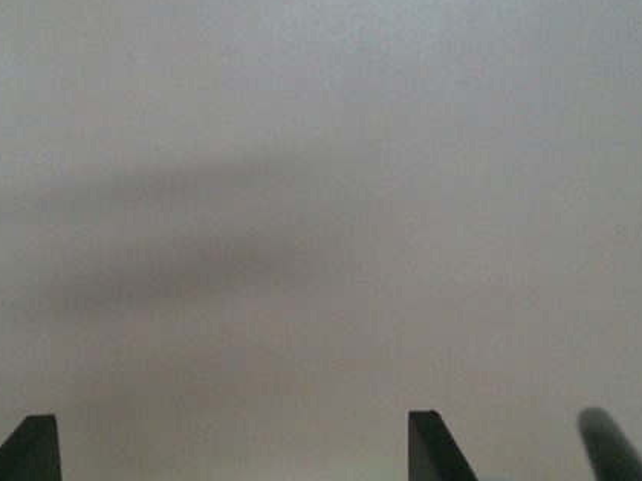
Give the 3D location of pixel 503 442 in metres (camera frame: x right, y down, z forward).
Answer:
(0.208, 0.231, 0.711)

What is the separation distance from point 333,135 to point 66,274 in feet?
1.081

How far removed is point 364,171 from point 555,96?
0.203 metres

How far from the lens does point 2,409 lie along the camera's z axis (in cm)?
67.9

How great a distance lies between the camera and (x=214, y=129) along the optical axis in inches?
23.51

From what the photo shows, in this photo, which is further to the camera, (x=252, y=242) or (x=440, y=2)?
(x=252, y=242)

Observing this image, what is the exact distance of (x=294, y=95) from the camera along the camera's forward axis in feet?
1.937

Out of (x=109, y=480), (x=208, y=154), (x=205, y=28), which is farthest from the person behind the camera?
(x=109, y=480)

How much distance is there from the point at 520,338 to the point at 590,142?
222 millimetres

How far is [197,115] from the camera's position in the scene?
592mm

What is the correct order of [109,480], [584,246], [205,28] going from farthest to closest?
1. [109,480]
2. [584,246]
3. [205,28]

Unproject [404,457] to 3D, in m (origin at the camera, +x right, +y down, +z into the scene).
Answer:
(0.095, 0.251, 0.712)

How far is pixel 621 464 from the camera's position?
2.164 ft

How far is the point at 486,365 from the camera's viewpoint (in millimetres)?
683

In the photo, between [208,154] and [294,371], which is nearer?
[208,154]

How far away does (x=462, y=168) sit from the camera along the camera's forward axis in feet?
2.028

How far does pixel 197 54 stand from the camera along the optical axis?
1.888ft

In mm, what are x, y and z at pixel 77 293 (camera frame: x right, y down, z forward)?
(-271, 60, 643)

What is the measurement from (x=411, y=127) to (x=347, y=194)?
9.5 centimetres

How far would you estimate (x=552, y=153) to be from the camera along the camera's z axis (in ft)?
2.024

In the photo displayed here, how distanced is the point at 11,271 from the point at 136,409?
0.701 feet

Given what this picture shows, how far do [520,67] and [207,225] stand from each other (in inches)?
14.03

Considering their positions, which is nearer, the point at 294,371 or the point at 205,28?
the point at 205,28
